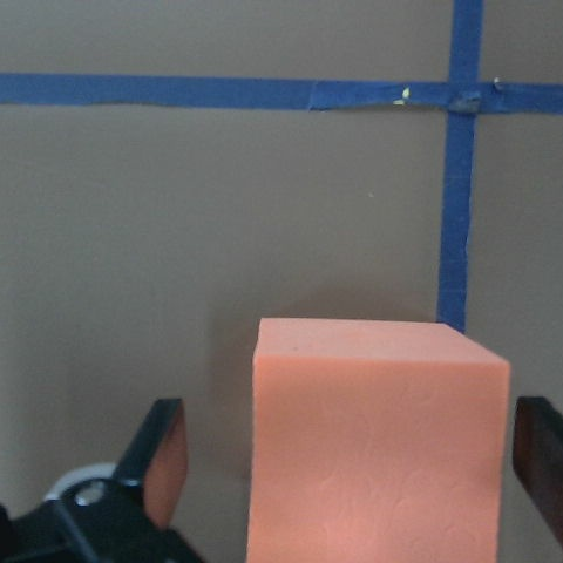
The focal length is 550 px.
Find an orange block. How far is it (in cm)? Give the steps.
Position in the image: (381, 415)
Edges: (255, 439), (502, 448)
Apparent span = sqrt((502 - 255)^2 + (448 - 439)^2) = 247 px
Physical span ≈ 5.9 cm
Distance from the camera = focal length * physical span / apparent span = 550 * 5.9 / 247 = 13.1 cm
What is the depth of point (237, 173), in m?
0.183
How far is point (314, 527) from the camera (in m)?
0.132
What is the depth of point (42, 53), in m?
0.178
